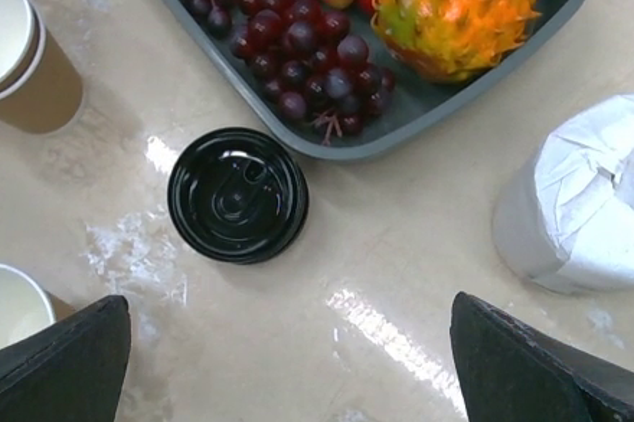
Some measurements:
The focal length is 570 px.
How far away along the pointing direction is the lid at (235, 187) from the gripper fingertips? A rough figure will do. Around 198 mm.
How far is the white roll at (626, 200) beyond where the jaws currently end, along the gripper axis? A rough figure will do. Around 119 mm.
Looking down from my wrist, is the white roll at (626, 200) off to my left? No.
Please say whether the lid at (235, 187) lies to the right of the robot's hand. No.
